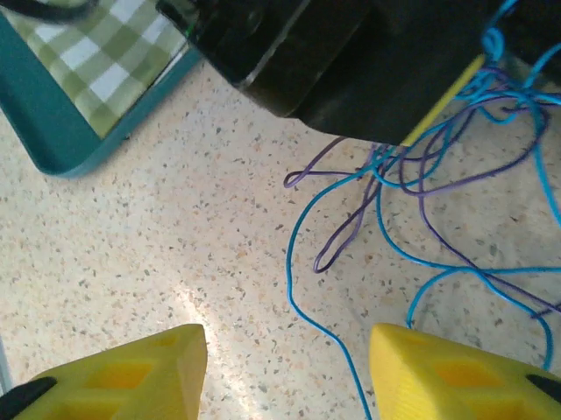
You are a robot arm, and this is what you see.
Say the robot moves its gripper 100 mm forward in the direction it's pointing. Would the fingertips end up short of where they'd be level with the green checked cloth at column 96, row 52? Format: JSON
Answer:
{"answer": true}
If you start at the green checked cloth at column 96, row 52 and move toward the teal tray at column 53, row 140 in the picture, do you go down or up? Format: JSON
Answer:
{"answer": "down"}
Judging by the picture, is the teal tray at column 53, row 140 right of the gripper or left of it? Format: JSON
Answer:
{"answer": "left"}
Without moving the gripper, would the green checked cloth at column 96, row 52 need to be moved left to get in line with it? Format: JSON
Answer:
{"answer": false}
